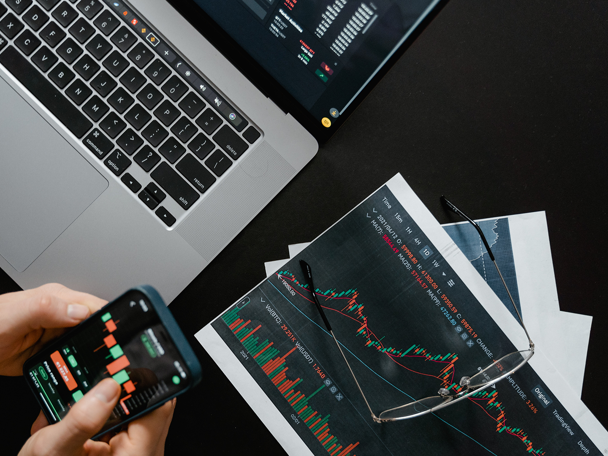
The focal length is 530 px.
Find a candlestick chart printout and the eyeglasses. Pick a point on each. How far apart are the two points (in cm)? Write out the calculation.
Candlestick chart printout: pixel (389, 348), depth ≈ 44.8 cm
Eyeglasses: pixel (465, 381), depth ≈ 44.1 cm
Offset in the image plane ≈ 6.6 cm
Depth offset = 44.8 − 44.1 = 0.7 cm
Total distance = √(offset in the image plane² + depth offset²) = √(6.6² + 0.7²) = 6.6 cm
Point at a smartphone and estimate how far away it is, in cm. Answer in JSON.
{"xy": [118, 358], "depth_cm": 35.8}
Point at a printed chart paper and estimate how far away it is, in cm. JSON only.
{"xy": [522, 281], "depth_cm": 45.6}
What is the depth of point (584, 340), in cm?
45.5
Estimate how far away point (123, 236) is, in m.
0.424
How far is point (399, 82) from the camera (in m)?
0.461
